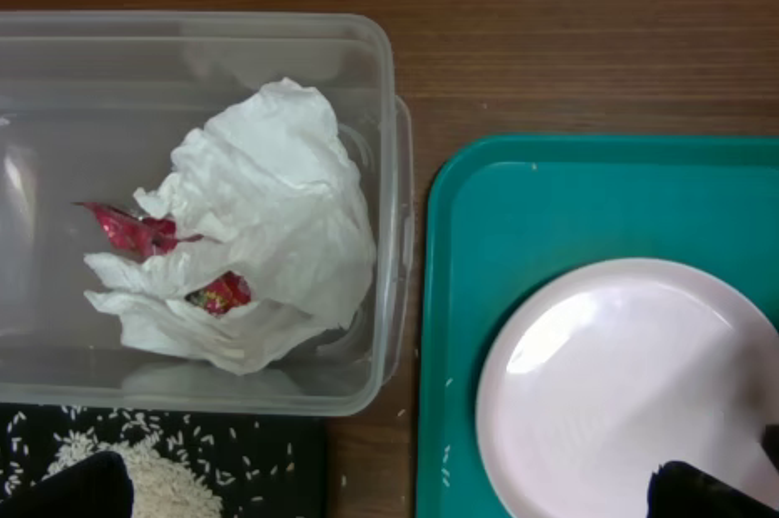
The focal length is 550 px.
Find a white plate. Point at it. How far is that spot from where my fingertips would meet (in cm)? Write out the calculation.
Where the fingertips would meet: at (387, 483), depth ~ 9.5 cm
White plate: at (637, 378), depth ~ 32.8 cm
Forward = object depth - fingertip depth = 32.8 - 9.5 = 23.3 cm
Right of the fingertips ~ 15.0 cm
Down from the fingertips ~ 1.9 cm
Straight-line distance = sqrt(forward**2 + right**2 + down**2) = sqrt(23.3**2 + 15.0**2 + 1.9**2) = 27.8 cm
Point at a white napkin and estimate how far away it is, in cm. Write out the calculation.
Location: (259, 191)
Opposite edges: (120, 319), (358, 174)
Size in pixels = sqrt((358 - 120)**2 + (319 - 174)**2) = 279 px
Real size ~ 15.9 cm
Depth = focal length * real size / size in pixels = 550 * 15.9 / 279 = 31.3 cm
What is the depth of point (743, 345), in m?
0.322
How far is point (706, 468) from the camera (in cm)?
33.1
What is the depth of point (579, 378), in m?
0.332
